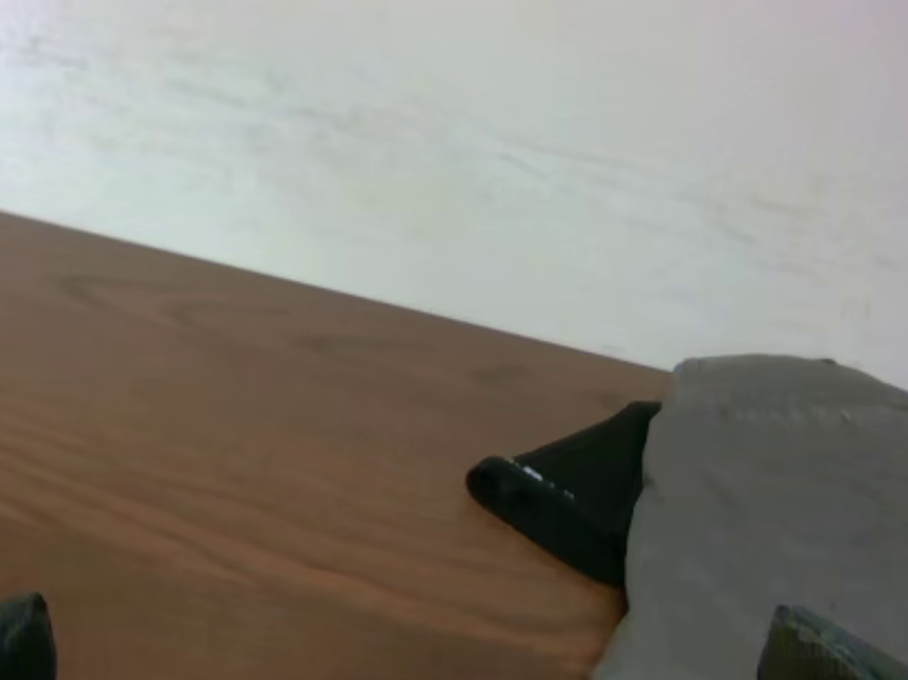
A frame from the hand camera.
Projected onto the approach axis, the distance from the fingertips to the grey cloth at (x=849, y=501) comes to 24.8 cm.
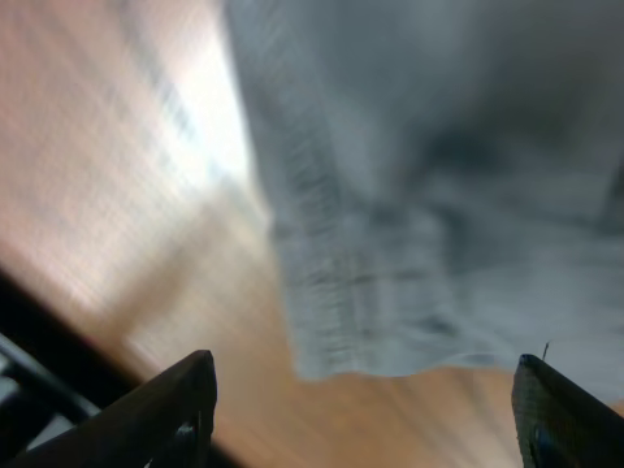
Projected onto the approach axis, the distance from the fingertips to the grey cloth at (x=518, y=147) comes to 5.6 cm.
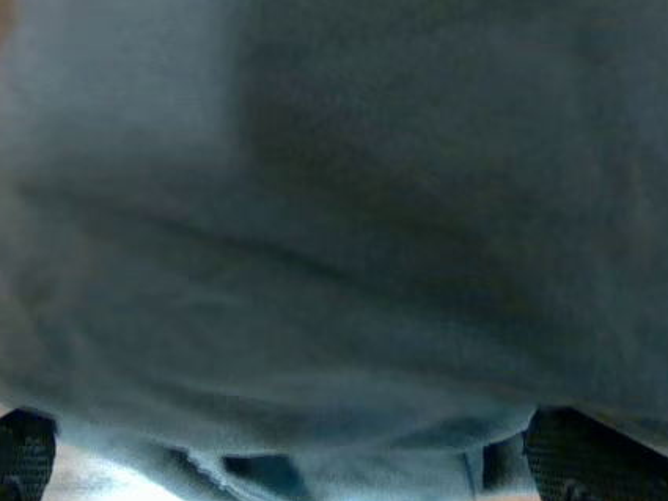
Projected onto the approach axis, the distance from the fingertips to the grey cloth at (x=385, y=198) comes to 4.0 cm.
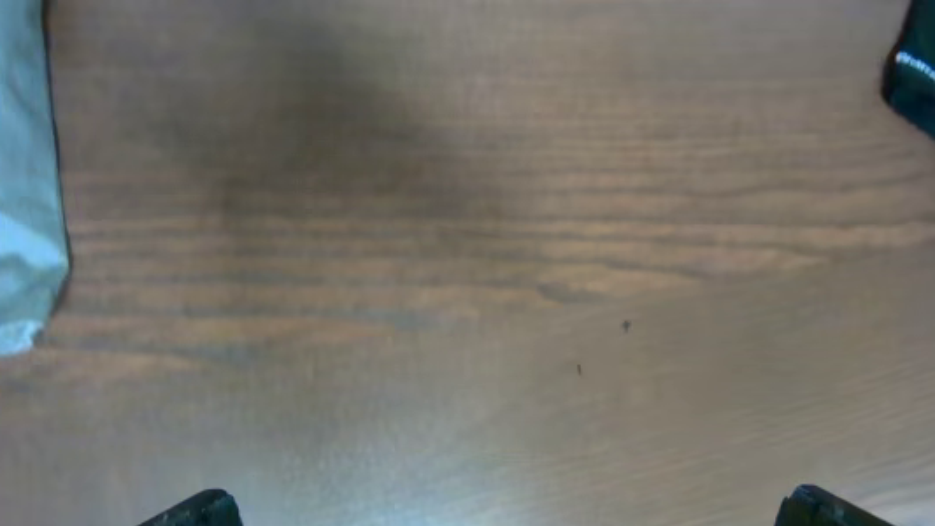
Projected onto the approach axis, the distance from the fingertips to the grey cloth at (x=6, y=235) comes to 14.7 cm.
